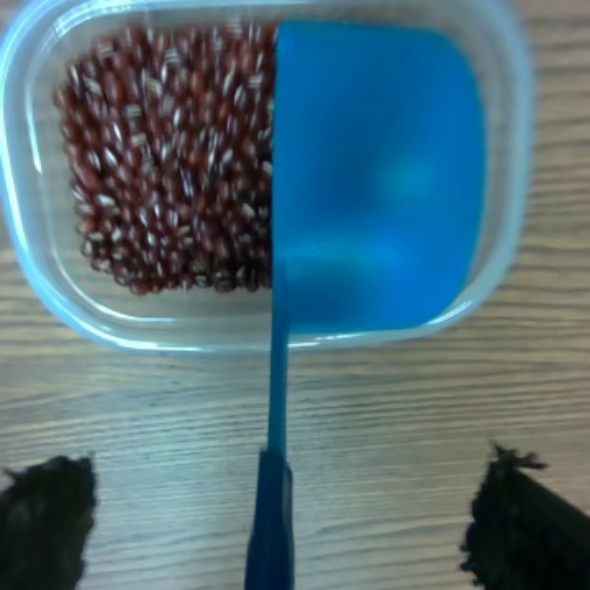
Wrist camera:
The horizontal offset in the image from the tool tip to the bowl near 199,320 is 3.3cm left.
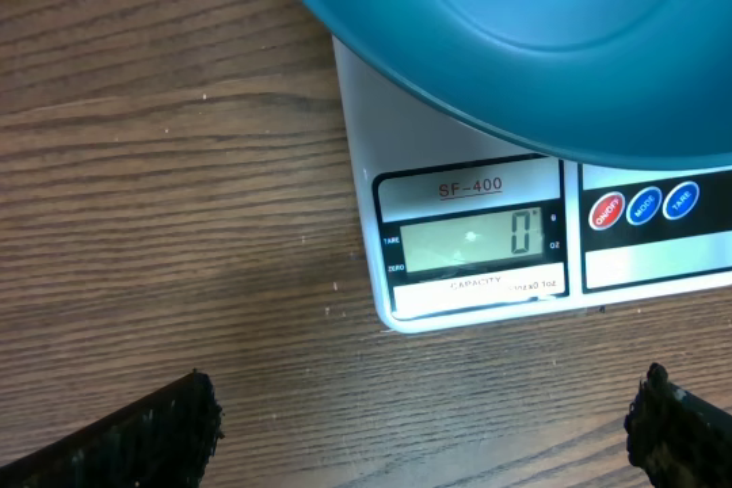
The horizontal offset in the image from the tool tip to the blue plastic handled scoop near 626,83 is 6.1cm right.
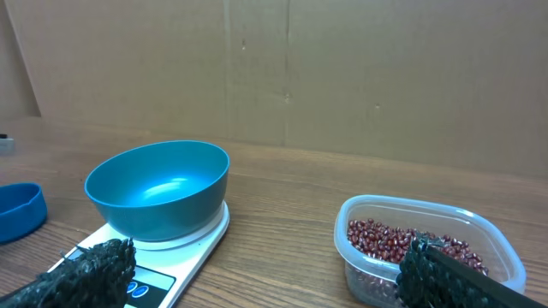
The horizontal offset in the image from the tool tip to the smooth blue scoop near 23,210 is 33.3cm left.
